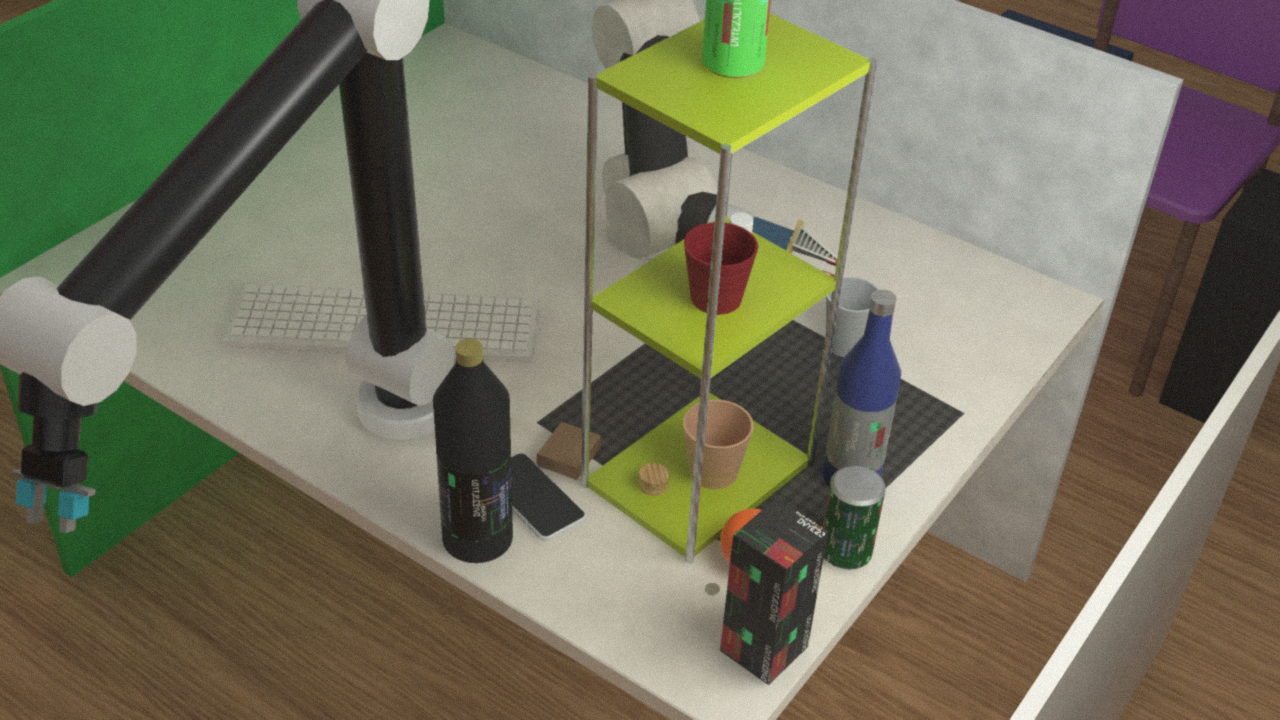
Which of the two, the bottle @ column 865, row 395 or the point at column 1189, row 709, is further from the camera? point at column 1189, row 709
Please tell me whether the point at column 606, row 602 or the cup @ column 850, row 313 is farther from the camera. cup @ column 850, row 313
Can you measure the phone @ column 541, row 500 to the cup @ column 850, row 313? [meters] No need to be exact. Number only. 0.5
Depth of the point at column 1111, row 95 from the viewer? [meters] No need to be exact. Number only. 2.1
Which one's nearer, the phone @ column 541, row 500 or the point at column 309, row 41? point at column 309, row 41
